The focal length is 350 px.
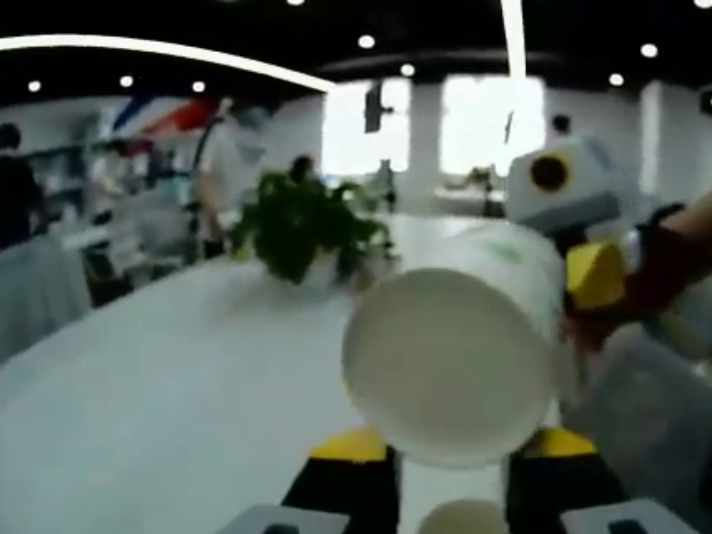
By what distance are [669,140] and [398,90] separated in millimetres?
4117

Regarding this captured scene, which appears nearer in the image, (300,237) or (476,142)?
(300,237)

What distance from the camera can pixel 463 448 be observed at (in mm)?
77

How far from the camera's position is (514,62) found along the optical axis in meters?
3.850

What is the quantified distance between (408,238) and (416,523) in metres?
1.258

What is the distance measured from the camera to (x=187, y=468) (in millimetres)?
362

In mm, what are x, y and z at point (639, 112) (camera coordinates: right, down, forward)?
(3973, -2387, 3586)

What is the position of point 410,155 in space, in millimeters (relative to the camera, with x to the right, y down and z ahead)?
(775, -1701, 5185)

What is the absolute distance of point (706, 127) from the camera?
9.005 feet

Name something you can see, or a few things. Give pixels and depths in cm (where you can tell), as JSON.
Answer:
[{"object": "table", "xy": [123, 431]}, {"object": "big cup", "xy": [459, 348], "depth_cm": 7.2}]

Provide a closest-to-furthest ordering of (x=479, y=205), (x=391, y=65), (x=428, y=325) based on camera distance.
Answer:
(x=428, y=325) → (x=479, y=205) → (x=391, y=65)

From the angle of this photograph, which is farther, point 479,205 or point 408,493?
point 479,205

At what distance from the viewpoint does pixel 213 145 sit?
1423mm

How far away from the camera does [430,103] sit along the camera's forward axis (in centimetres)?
491.4

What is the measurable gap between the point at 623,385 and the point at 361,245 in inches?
26.31

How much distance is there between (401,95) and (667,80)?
4032 millimetres

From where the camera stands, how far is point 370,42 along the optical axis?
380.6cm

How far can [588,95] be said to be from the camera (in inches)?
153.74
